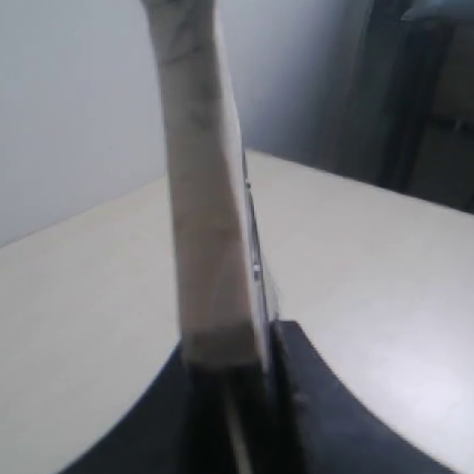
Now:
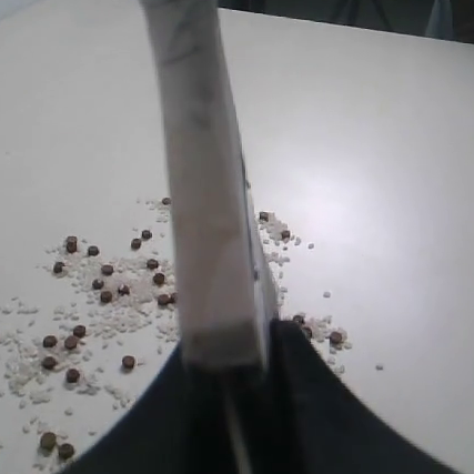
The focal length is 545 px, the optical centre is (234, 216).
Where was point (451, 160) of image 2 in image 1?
out of view
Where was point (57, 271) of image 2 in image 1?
hidden
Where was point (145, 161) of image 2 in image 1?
hidden
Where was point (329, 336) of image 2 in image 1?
out of view
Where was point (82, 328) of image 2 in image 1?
out of view
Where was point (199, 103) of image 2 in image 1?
moved
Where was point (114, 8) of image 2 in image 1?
[263, 173]
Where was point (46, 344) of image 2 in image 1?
out of view
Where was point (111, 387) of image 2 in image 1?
out of view
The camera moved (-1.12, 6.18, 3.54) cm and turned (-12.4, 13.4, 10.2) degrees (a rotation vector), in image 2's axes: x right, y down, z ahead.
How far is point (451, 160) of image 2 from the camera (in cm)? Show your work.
Match in image 1: out of view, so can't triangulate
Estimated depth ≈ 53.2 cm
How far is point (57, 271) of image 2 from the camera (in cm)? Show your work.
Match in image 1: hidden, so can't triangulate
Estimated depth ≈ 37.1 cm
